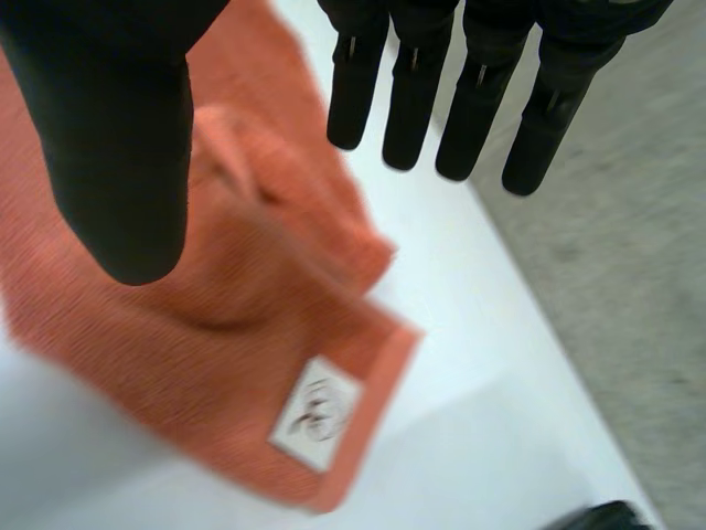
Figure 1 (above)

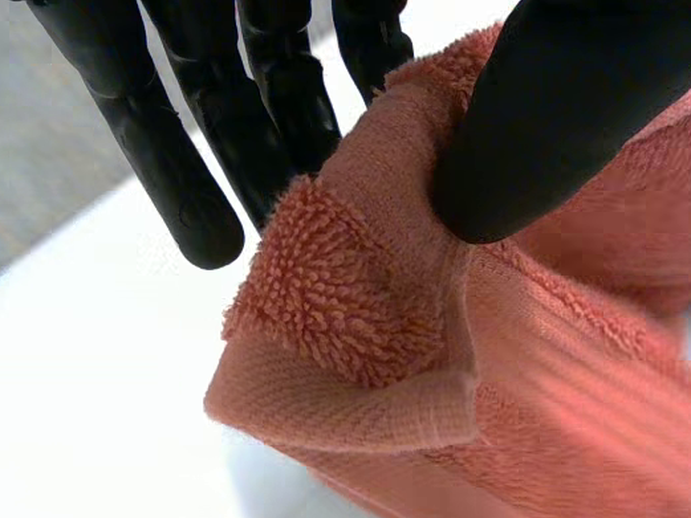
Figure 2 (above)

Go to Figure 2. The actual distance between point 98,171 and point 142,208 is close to 13.2 cm.
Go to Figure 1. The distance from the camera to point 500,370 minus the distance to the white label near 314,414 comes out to 19.0 cm.
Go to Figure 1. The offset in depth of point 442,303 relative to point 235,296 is 19.1 cm.
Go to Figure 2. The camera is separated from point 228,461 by 28.3 cm.
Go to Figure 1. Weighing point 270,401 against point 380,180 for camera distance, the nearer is point 270,401.
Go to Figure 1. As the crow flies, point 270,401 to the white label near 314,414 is 3.0 cm.
